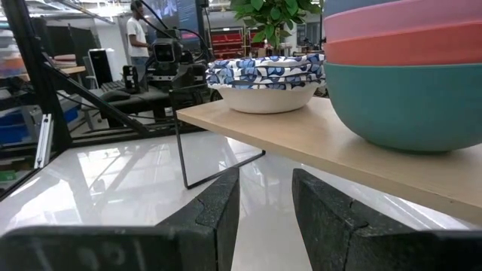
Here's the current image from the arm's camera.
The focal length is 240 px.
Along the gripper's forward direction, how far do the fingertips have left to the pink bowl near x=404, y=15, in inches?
2 in

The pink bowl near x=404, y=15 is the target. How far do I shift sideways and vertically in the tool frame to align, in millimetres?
right: 78 mm and up: 72 mm

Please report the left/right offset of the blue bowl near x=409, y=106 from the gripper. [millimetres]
right: 96 mm

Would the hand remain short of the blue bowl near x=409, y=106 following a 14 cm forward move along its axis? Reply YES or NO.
NO

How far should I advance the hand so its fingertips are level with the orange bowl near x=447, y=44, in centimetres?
4 cm

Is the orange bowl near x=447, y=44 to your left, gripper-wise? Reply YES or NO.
NO

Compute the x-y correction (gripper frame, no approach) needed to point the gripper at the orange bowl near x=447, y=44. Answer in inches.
right: 4 in and up: 2 in

